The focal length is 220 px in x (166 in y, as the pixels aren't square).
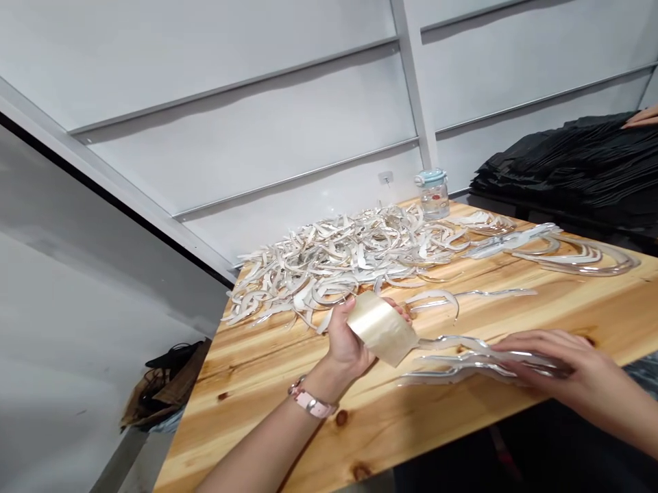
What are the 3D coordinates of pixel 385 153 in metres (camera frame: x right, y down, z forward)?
(0.196, -0.425, 0.718)

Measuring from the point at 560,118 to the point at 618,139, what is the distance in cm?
52.6

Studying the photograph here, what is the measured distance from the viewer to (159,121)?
2.022ft

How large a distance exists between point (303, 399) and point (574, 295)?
0.40m

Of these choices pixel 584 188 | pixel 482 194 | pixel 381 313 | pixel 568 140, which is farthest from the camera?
pixel 482 194

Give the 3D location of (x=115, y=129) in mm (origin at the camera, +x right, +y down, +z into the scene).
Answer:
(-522, -392, 628)

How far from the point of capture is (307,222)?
0.85 metres

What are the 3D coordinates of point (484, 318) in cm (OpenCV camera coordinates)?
(22.9, 14.1, 28.6)

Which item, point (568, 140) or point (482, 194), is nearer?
point (568, 140)

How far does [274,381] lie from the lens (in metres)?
0.34

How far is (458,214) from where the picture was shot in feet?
1.90

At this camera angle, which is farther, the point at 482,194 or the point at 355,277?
the point at 482,194

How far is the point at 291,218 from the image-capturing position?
2.759 feet

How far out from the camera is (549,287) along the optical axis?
0.29 m

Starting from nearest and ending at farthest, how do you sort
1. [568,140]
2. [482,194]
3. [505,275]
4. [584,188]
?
[505,275], [584,188], [568,140], [482,194]

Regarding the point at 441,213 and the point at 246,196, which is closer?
the point at 441,213

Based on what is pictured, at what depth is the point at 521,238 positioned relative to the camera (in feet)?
1.31

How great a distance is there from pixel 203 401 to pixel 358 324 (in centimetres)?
31.6

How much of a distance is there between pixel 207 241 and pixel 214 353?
55.5 cm

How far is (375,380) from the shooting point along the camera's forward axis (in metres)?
0.28

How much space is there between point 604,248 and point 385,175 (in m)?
0.64

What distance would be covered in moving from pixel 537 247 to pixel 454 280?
0.611 feet

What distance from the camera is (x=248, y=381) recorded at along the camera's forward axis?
1.195 ft
